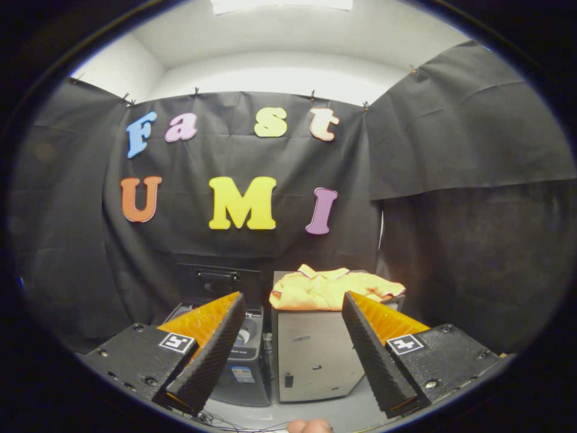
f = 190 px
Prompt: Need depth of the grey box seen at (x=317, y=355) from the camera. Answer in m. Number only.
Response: 0.413

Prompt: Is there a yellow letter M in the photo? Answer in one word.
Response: Yes

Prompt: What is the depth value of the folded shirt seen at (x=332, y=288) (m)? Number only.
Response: 0.501

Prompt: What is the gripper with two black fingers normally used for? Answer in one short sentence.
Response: It is used for grasping and picking up objects.

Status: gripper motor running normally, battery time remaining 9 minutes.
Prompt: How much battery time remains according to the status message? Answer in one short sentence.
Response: The battery has 9 minutes remaining.

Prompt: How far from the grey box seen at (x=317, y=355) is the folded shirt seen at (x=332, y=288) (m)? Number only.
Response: 0.247

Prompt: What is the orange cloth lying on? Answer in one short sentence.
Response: It is lying on top of a grey box-shaped cabinet.

